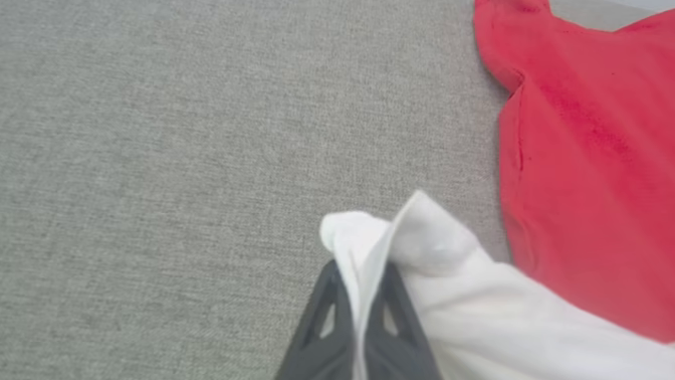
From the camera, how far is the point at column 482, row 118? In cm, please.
Around 23.6 centimetres.
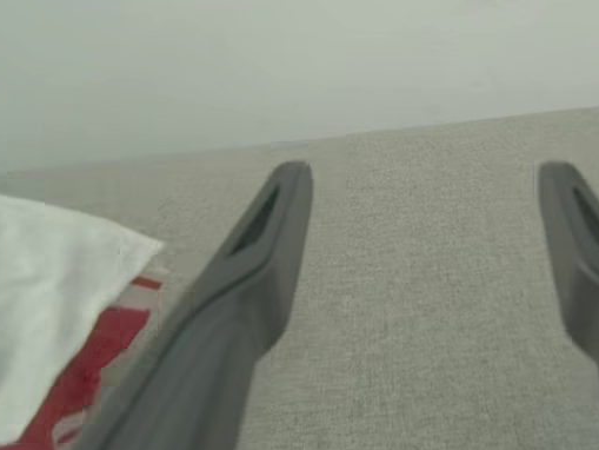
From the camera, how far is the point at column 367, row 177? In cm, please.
Around 42.2 centimetres.
